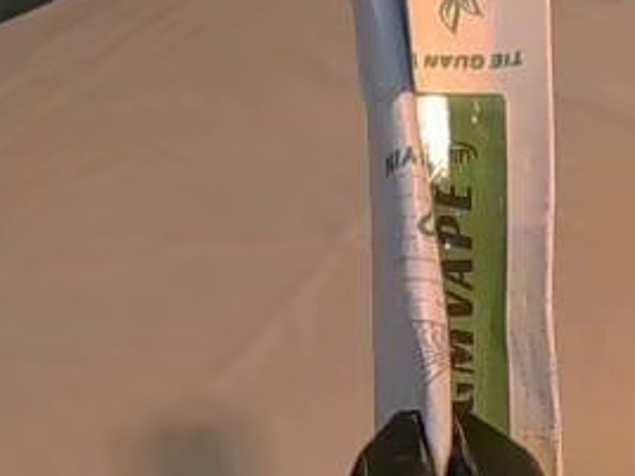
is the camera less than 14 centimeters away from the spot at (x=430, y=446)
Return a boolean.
True
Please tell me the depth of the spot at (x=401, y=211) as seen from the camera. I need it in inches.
4.7 inches.
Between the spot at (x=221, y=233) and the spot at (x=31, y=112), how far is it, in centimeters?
21.3 centimeters.
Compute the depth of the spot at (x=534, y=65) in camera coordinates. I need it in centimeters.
14.6 centimeters.
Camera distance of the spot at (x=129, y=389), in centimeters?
39.9 centimeters.
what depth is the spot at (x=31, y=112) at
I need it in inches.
25.6 inches.
